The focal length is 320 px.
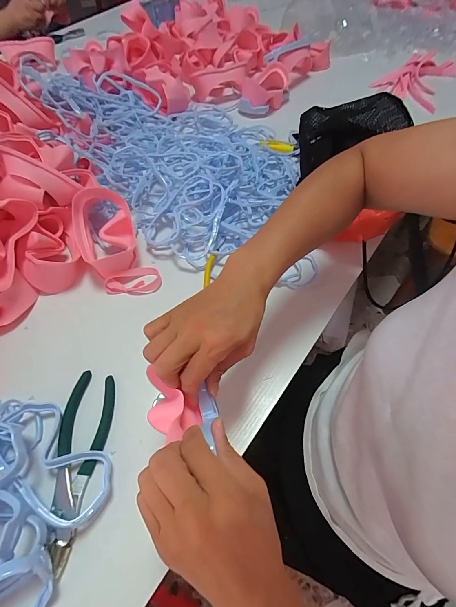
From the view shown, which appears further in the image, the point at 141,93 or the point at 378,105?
the point at 141,93

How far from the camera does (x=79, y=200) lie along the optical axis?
0.48 metres

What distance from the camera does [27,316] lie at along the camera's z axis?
47.2 cm

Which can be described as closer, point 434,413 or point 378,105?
point 434,413

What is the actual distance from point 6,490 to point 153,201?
0.47 metres

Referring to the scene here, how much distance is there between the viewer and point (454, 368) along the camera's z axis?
0.21 m

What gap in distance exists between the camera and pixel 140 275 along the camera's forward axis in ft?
1.66

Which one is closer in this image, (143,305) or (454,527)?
(454,527)

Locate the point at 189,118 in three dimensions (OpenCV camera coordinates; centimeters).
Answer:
(-8.6, -41.9, 72.0)

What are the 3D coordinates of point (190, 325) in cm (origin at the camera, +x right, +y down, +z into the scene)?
(-3.1, 1.9, 26.7)

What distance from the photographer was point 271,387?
41.1 centimetres

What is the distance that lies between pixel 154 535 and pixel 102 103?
31.48 inches

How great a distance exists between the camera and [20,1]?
99.4cm

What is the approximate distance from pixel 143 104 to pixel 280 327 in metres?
0.61

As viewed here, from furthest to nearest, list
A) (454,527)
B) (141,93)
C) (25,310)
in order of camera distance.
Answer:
(141,93) > (25,310) > (454,527)

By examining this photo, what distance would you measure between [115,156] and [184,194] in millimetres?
164

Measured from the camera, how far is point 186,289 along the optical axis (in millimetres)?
513

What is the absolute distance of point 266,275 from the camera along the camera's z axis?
302 mm

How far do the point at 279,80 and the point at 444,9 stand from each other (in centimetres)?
87.5

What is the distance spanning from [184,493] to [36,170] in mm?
499

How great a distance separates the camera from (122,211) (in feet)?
1.69

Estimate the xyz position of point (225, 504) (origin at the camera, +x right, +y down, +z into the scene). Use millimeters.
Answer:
(-2, 120, 190)

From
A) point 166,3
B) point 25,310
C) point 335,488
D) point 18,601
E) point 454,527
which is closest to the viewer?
point 454,527
